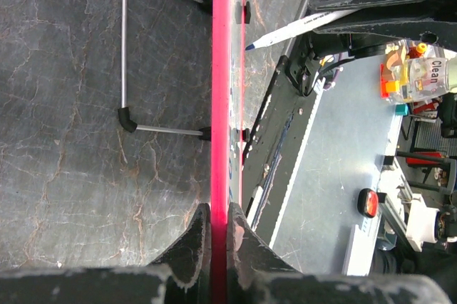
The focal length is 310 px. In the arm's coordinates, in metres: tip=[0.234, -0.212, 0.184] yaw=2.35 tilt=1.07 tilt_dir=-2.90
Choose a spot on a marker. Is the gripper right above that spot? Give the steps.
Marker: pixel (318, 19)
Going straight down, the gripper lands at: (86, 189)
Gap right in the picture ≈ 0.105 m
Gap up in the picture ≈ 0.126 m
Picture right, in the arm's axes = (cos(yaw), sin(yaw)) = (cos(2.35), sin(2.35)) = (-0.703, 0.711)
Picture up, in the arm's axes = (-sin(yaw), cos(yaw)) = (-0.711, -0.703)
Move = gap right × picture right + gap up × picture up = 0.105 × (-0.703, 0.711) + 0.126 × (-0.711, -0.703) = (-0.163, -0.014) m
Goal = tip + move = (0.234, -0.212) + (-0.163, -0.014) = (0.071, -0.226) m
Distance to move = √((-0.163)² + (-0.014)²) = 0.164 m
Lined up (within 0.02 m)? 0.164 ≥ 0.02, so no
